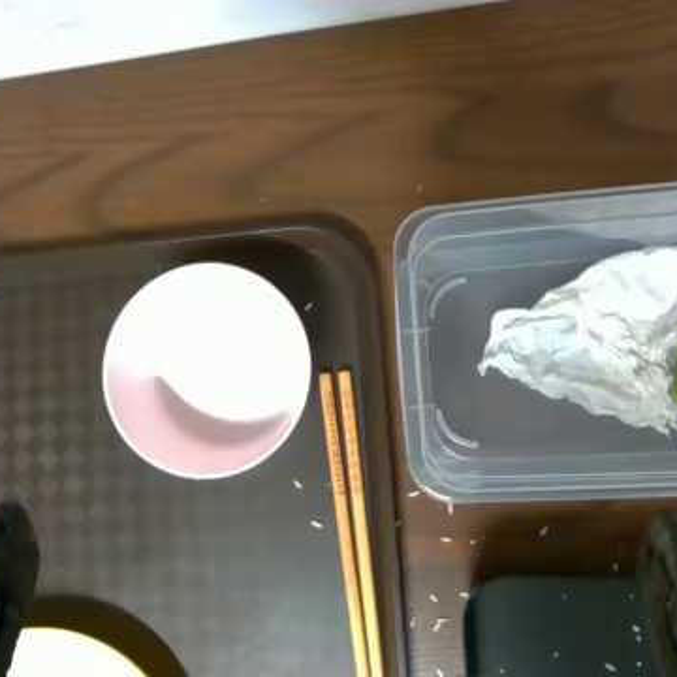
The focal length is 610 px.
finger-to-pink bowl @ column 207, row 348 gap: 30.0 centimeters.
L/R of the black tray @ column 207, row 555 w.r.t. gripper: Left.
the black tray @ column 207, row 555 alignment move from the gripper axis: Left by 7.6 centimeters, down by 20.7 centimeters.
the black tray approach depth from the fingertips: 21.2 centimeters.
